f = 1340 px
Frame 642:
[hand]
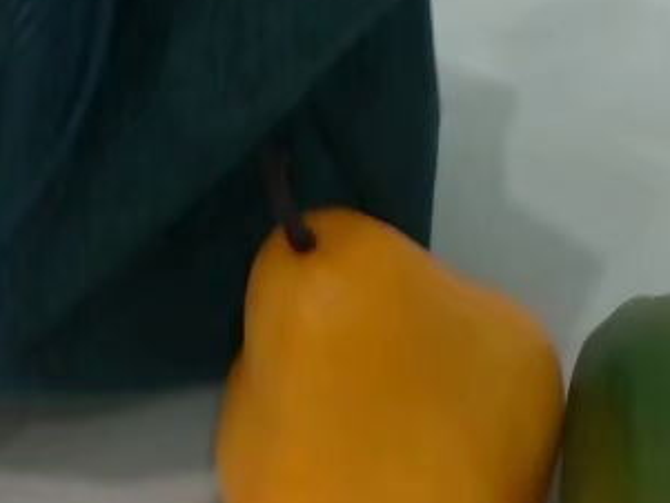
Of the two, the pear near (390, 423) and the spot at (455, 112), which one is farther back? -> the spot at (455, 112)
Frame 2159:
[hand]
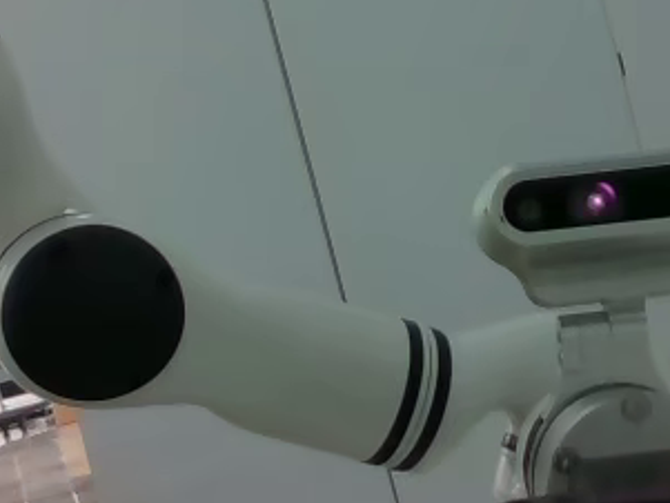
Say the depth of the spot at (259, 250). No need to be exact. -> 174cm
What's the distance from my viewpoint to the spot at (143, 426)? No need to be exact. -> 171cm
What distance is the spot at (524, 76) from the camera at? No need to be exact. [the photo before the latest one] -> 43cm
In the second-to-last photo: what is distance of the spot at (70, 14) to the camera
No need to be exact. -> 19cm
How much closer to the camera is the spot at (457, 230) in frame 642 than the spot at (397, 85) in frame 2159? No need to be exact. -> 134cm
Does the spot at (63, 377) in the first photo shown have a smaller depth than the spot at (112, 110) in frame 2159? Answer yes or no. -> yes
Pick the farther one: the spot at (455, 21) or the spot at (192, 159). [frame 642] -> the spot at (455, 21)
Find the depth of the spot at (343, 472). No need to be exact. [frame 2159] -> 168cm
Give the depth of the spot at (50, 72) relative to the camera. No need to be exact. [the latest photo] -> 178cm
